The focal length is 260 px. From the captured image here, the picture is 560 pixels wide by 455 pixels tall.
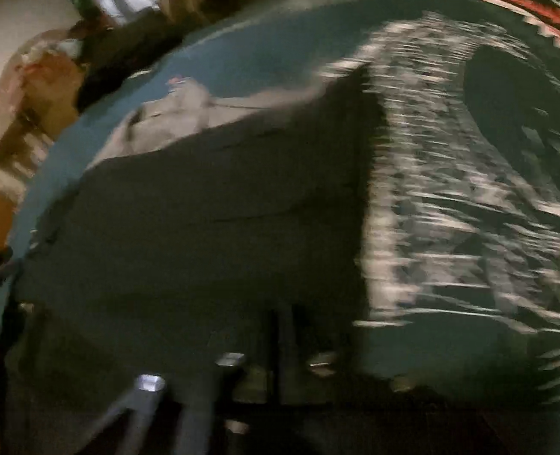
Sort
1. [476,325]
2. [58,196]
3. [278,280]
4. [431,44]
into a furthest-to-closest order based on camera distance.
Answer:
[58,196] > [431,44] > [278,280] > [476,325]

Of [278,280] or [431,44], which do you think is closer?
[278,280]

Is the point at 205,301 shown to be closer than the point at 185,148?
Yes

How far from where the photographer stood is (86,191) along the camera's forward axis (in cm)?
25.5

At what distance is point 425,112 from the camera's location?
5.36 inches

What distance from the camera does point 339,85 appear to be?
0.588 feet

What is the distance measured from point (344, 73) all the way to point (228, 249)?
16.7cm

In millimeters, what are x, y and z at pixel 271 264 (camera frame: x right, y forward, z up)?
(-5, 136, -19)

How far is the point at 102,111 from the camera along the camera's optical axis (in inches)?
21.78

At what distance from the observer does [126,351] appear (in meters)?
0.14

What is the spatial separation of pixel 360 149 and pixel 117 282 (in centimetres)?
18.9

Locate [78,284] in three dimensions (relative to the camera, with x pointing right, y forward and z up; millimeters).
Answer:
(-180, 182, -48)

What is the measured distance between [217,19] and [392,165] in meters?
0.89

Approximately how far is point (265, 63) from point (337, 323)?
0.29 m

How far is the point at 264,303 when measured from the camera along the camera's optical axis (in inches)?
4.98

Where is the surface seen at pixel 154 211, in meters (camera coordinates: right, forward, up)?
(-0.096, 0.187, 0.013)

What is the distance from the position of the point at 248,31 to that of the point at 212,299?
1.637 ft

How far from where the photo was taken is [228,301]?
0.440 ft

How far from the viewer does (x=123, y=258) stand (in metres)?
0.18

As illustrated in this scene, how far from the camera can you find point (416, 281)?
9.5 centimetres

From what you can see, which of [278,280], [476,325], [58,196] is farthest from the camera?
[58,196]

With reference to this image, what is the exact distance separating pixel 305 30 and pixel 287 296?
0.35m
